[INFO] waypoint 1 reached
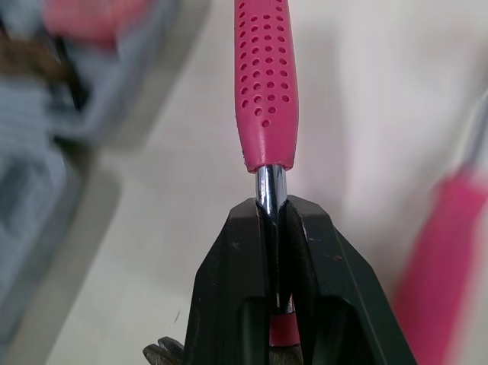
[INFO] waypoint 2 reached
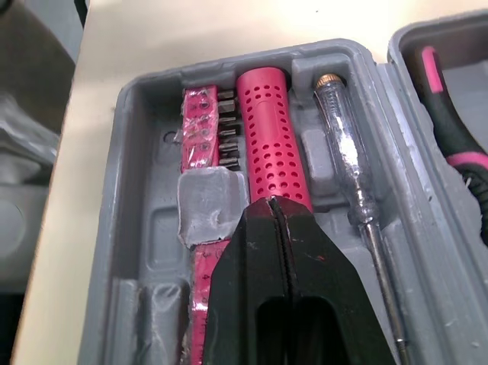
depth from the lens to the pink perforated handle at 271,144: 4.7 in
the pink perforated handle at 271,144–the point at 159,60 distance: 3.8 in
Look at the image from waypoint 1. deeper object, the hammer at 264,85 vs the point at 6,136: the point at 6,136
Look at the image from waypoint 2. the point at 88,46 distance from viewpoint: 7.6 in
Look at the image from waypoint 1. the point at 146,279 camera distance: 5.0 in
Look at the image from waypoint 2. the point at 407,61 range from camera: 5.0 in
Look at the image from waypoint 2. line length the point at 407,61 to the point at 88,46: 7.4 in
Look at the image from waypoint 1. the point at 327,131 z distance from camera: 5.6 in
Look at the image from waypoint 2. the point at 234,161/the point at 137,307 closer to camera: the point at 137,307
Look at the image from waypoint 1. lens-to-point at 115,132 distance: 5.8 in
